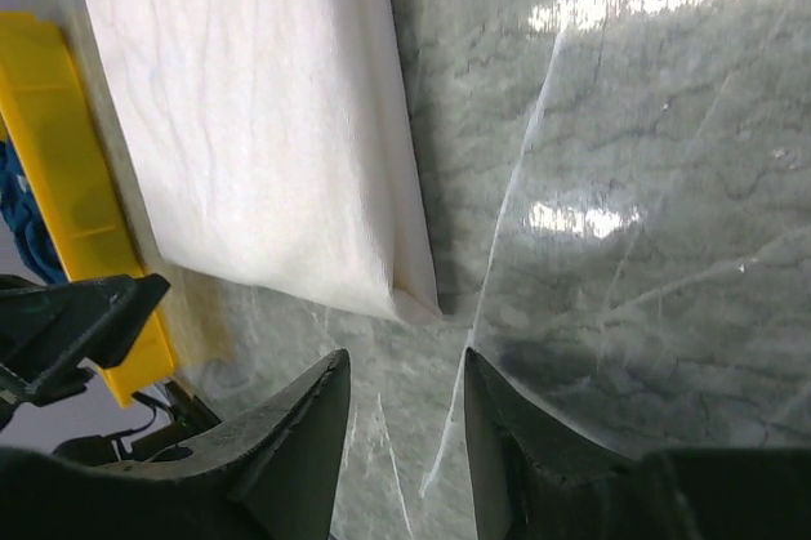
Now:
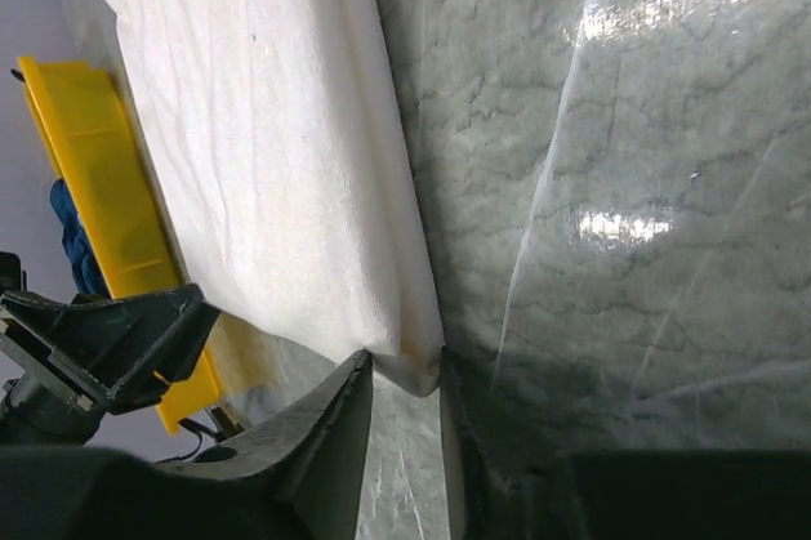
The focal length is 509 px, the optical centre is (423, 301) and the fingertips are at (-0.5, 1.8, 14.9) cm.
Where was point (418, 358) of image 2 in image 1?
[409, 292]
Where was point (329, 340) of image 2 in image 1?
[320, 278]
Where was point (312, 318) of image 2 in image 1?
[306, 256]
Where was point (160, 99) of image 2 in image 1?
[133, 51]
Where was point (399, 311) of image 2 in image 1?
[393, 247]
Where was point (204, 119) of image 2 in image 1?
[189, 68]
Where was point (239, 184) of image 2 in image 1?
[230, 130]
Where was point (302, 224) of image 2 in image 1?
[302, 163]
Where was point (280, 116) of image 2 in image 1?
[285, 58]
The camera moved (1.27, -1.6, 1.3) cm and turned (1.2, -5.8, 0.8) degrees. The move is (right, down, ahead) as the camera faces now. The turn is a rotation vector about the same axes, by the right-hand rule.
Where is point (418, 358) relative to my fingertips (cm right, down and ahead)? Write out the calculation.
Same point in image 1: (409, 292)
Lens distortion: small
Without the rotation = (409, 292) rotated by (-1.2, 5.8, -0.8) degrees = (461, 302)
Shift in y = 302 − 358 = -56 px
Pixels from centre = 302 − 301 = 1 px
Depth = (focal length × move down − pixels from centre × move ahead) / shift = (509 × (-1.6) − 1 × 1.3) / (-56) = (-814.4 − 1.3) / (-56) = -815.7 / (-56) = 14.6 cm
Right of the camera = (x − centre x) × depth / focal length = (418 − 423) × 14.6 / 509 = -0.1 cm
Down from the camera = (y − centre y) × depth / focal length = (358 − 301) × 14.6 / 509 = 1.6 cm
From the fingertips = (right, down, depth) − fingertips = (-0.1, 1.6, 14.6) − (-0.5, 1.8, 14.9) = (0.4, -0.2, -0.3) cm
Would closing now pinch that exact spot? yes
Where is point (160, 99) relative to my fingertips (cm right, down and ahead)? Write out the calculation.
Same point in image 1: (133, 51)
Lens distortion: small
Without the rotation = (133, 51) rotated by (-1.2, 5.8, -0.8) degrees = (197, 80)
Shift in x = 197 − 160 = 37 px
Pixels from centre = 197 − 423 = -226 px
Depth = (focal length × move right − pixels from centre × move ahead) / shift = (509 × 1.27 − (-226) × 1.3) / 37 = (646.43 − (-293.8)) / 37 = 940.23 / 37 = 25.4 cm
Right of the camera ≈ -13.3 cm
Down from the camera ≈ -10.2 cm
From the fingertips = (right, down, depth) − fingertips = (-13.3, -10.2, 25.4) − (-0.5, 1.8, 14.9) = (-12.8, -12.0, 10.5) cm
Would closing now pinch that exact spot? no
